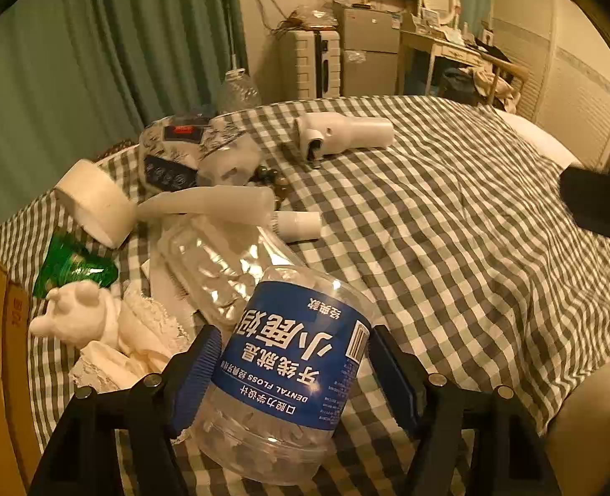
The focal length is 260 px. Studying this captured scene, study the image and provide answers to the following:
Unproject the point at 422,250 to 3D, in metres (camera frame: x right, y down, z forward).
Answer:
(0.085, 0.001, 0.172)

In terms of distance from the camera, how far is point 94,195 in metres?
0.13

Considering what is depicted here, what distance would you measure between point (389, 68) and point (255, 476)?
5.979 feet

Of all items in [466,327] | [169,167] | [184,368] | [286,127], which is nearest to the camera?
[184,368]

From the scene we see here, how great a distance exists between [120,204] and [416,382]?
20.3cm

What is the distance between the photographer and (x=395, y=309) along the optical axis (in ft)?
0.49

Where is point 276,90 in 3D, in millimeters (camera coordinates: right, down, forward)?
(-193, -1125, 1579)

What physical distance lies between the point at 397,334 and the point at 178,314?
138mm

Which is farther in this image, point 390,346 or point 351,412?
point 351,412

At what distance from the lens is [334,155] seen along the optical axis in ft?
0.77

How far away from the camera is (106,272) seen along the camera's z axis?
0.507 feet

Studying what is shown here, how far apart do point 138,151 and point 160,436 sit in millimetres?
294

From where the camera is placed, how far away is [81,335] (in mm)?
94

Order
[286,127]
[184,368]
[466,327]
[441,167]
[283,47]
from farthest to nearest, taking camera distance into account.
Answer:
1. [283,47]
2. [286,127]
3. [441,167]
4. [466,327]
5. [184,368]

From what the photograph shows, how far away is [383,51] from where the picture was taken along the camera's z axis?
1.18 metres

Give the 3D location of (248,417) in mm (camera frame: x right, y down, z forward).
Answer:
(-19, 58, 73)

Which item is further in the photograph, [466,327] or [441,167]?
[441,167]

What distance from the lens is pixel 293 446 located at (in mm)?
71

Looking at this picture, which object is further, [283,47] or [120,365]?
[283,47]

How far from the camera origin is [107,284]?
6.03 inches

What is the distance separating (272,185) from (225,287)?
0.10 metres

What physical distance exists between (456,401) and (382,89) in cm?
178.9

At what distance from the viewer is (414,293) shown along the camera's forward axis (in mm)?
155
